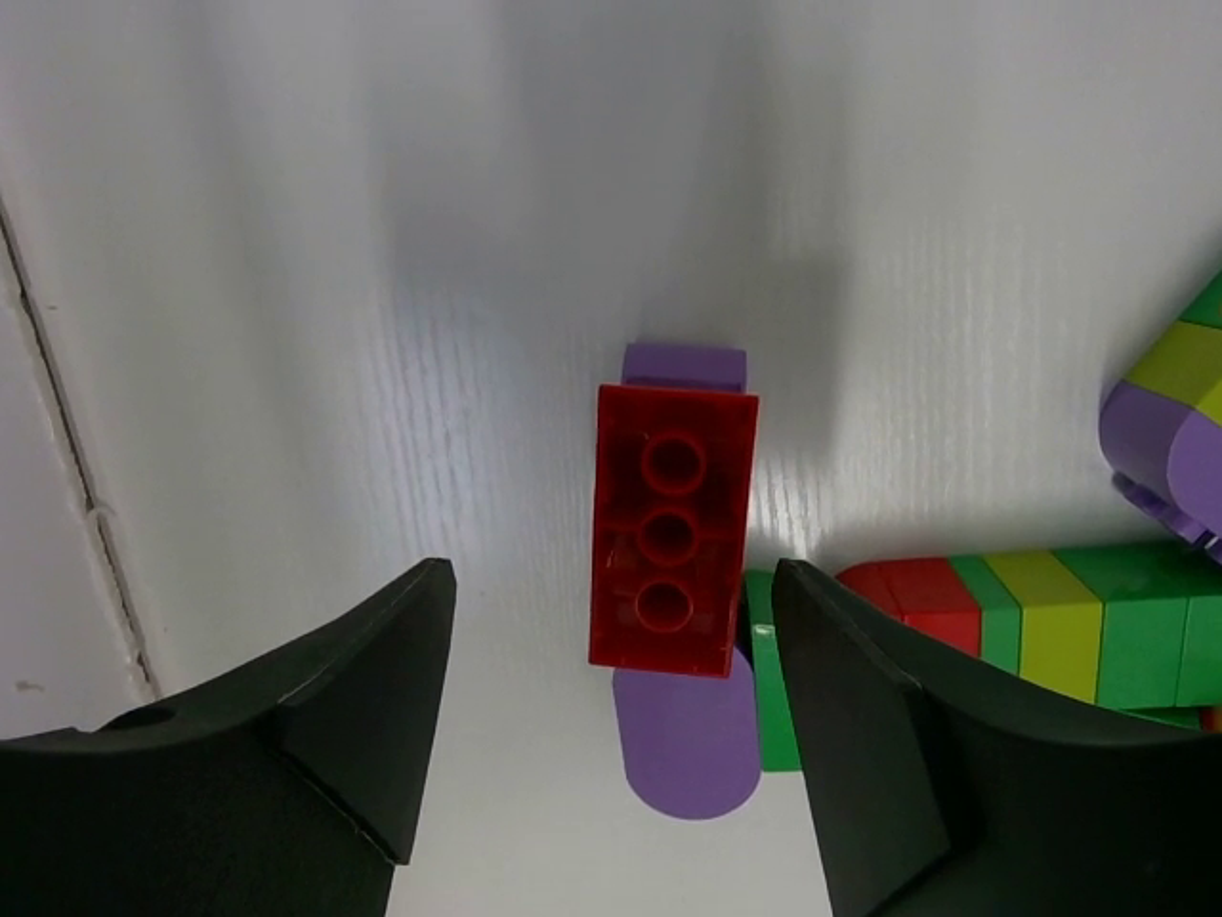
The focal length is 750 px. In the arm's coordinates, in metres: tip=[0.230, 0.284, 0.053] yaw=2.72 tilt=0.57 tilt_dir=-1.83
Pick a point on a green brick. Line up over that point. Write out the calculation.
Green brick: at (778, 746)
Going straight down, the gripper lands at: (617, 552)
Error right in the picture ≈ 0.041 m
Error up in the picture ≈ -0.068 m
Picture right, in the arm's axes = (cos(yaw), sin(yaw)) = (cos(2.72), sin(2.72)) = (-0.912, 0.409)
Picture up, in the arm's axes = (-sin(yaw), cos(yaw)) = (-0.409, -0.912)
Move = error right × picture right + error up × picture up = 0.041 × (-0.912, 0.409) + (-0.068) × (-0.409, -0.912) = (-0.010, 0.079) m
Target = tip + move = (0.230, 0.284) + (-0.010, 0.079) = (0.220, 0.363) m
Distance to move = √((-0.010)² + 0.079²) = 0.080 m
Lined up before the move (within 0.02 m)? 0.080 ≥ 0.02, so no
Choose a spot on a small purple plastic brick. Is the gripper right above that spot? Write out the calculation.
Small purple plastic brick: at (652, 363)
Going straight down, the gripper lands at: (617, 552)
Error right in the picture ≈ 0.005 m
Error up in the picture ≈ 0.034 m
Picture right, in the arm's axes = (cos(yaw), sin(yaw)) = (cos(2.72), sin(2.72)) = (-0.912, 0.409)
Picture up, in the arm's axes = (-sin(yaw), cos(yaw)) = (-0.409, -0.912)
Move = error right × picture right + error up × picture up = 0.005 × (-0.912, 0.409) + 0.034 × (-0.409, -0.912) = (-0.018, -0.029) m
Target = tip + move = (0.230, 0.284) + (-0.018, -0.029) = (0.212, 0.255) m
Distance to move = √((-0.018)² + (-0.029)²) = 0.034 m
Lined up (within 0.02 m)? 0.034 ≥ 0.02, so no
